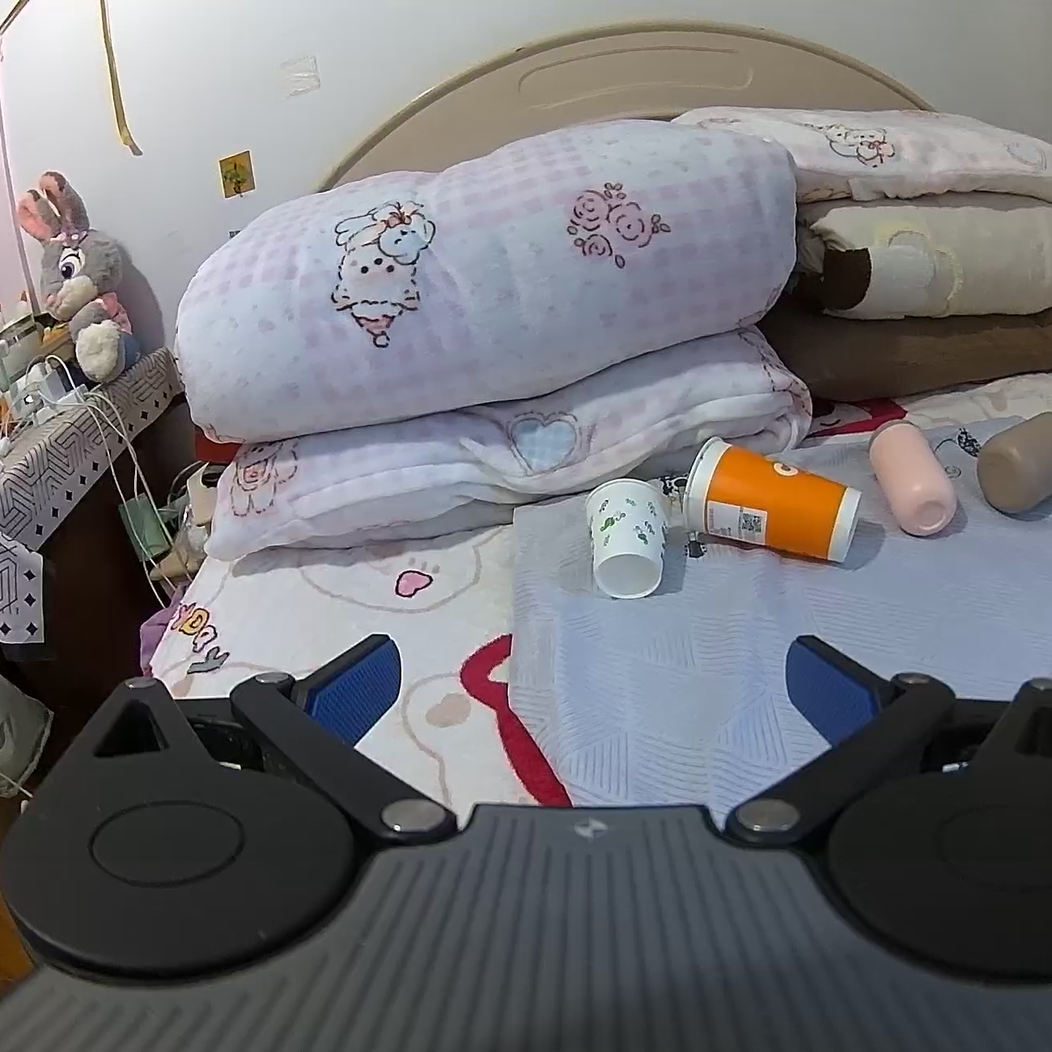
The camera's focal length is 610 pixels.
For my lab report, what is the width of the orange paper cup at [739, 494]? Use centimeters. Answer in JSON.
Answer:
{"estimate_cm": 6.7}
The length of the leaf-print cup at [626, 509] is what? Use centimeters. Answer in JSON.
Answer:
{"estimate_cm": 9.9}
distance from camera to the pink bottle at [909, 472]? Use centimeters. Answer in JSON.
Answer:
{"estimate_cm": 46.5}
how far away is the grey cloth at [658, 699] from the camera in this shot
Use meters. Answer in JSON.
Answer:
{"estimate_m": 0.392}
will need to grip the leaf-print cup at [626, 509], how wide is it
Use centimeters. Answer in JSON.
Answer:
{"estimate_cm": 6.0}
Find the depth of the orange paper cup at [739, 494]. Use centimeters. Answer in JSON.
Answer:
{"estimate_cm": 47.0}
